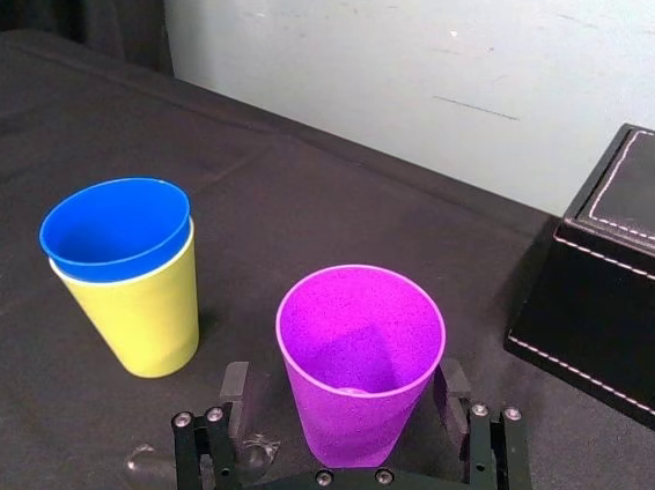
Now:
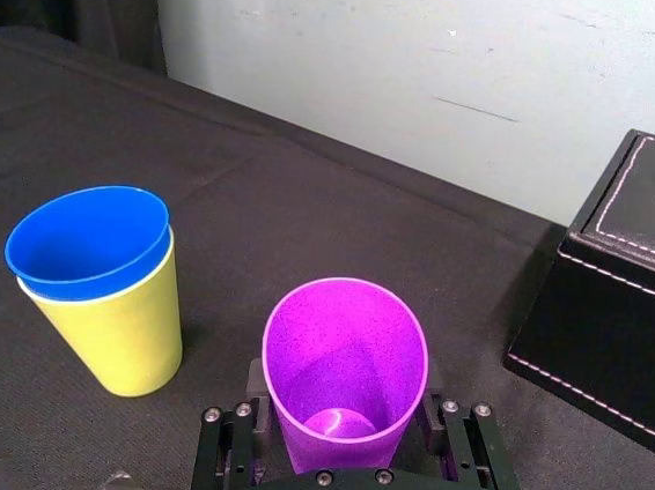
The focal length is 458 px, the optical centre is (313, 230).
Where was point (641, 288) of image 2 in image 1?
[631, 269]
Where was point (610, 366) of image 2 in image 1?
[604, 345]
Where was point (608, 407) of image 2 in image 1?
[602, 384]
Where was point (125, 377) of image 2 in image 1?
[146, 358]
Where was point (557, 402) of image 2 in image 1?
[555, 381]
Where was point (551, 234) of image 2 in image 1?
[549, 225]
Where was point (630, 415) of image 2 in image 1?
[623, 391]
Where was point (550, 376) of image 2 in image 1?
[548, 356]
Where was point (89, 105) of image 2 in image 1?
[101, 105]
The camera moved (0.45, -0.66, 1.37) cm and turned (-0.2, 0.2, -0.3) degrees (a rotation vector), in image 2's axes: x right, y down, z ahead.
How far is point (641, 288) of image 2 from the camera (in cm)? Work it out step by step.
In image 1: (631, 269)
Lens distortion: small
Without the rotation = (631, 269) rotated by (0.2, -0.2, 0.3) degrees = (628, 269)
Disparity in y = 269 - 288 = -19 px
Pixels from centre = 269 - 230 = 39 px
Depth = (focal length * move down - pixels from centre * move ahead) / disparity = (458 * (-0.66) - 39 * 1.37) / (-19) = (-302.28 - 53.43) / (-19) = -355.71 / (-19) = 18.7 cm
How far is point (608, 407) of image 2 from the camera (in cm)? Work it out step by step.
In image 1: (602, 384)
Lens distortion: small
Without the rotation = (602, 384) rotated by (0.2, -0.2, 0.3) degrees = (599, 383)
Disparity in y = 383 - 407 = -24 px
Pixels from centre = 383 - 230 = 153 px
Depth = (focal length * move down - pixels from centre * move ahead) / disparity = (458 * (-0.66) - 153 * 1.37) / (-24) = (-302.28 - 209.61) / (-24) = -511.89 / (-24) = 21.3 cm
